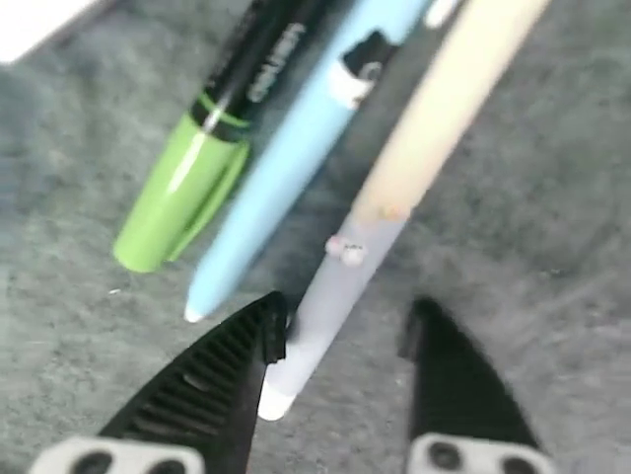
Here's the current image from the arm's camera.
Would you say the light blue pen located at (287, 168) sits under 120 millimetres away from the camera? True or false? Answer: true
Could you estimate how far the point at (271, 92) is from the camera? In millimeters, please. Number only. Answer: 91
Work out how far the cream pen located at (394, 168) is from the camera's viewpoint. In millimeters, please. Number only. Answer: 95
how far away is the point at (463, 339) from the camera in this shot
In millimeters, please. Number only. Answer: 107
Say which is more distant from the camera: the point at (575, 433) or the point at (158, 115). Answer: point at (575, 433)
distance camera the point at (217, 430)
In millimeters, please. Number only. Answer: 83
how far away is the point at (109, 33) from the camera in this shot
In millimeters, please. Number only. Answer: 87
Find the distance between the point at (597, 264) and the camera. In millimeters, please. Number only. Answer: 109
